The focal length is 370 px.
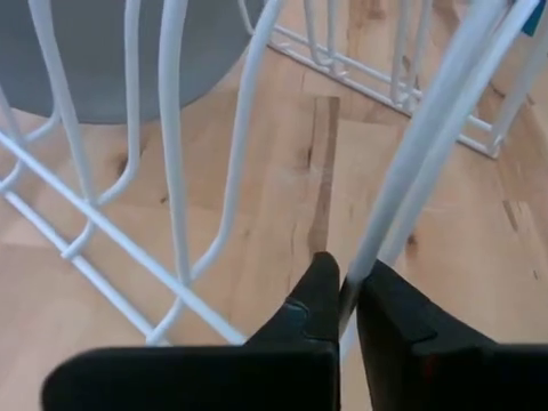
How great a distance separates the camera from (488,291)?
0.194 meters

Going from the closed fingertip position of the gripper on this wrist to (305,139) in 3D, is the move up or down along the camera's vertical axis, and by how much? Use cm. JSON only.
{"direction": "up", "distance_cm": 6.9}

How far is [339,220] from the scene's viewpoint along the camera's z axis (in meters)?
0.225

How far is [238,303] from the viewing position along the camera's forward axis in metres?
0.189

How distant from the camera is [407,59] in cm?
35.7

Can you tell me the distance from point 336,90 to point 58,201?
0.225m

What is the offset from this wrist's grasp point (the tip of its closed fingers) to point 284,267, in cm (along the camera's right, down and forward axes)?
(-1.5, 1.4, 9.5)

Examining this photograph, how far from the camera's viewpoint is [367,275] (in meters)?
0.085

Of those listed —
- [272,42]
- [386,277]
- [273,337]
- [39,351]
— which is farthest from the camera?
[272,42]

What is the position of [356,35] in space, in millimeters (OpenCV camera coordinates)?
(90, -184, 394)

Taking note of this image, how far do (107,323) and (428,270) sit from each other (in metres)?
0.169

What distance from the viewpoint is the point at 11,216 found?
222 mm

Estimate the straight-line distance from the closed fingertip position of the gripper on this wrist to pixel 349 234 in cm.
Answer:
11.3

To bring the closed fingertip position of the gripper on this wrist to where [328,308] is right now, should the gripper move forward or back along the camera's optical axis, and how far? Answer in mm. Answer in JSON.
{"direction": "back", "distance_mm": 38}

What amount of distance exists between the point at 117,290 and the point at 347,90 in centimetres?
24.1

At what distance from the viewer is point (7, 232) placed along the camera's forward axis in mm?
215

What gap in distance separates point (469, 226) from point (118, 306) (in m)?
0.206

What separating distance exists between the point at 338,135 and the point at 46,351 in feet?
0.717

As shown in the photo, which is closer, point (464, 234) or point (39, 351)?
point (39, 351)

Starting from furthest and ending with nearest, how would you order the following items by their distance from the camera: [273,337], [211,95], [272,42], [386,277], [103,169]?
1. [272,42]
2. [211,95]
3. [103,169]
4. [386,277]
5. [273,337]

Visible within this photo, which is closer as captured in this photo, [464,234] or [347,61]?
[464,234]

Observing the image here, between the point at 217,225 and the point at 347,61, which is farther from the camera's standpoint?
the point at 347,61

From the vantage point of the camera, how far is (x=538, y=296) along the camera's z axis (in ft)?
0.630

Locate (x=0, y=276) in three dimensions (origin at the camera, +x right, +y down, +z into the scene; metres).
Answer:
(-0.135, 0.036, 0.197)

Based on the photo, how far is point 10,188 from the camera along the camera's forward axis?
236 millimetres

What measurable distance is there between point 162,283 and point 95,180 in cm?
9.2

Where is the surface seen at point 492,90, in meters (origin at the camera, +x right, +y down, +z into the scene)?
(0.207, -0.109, 0.329)
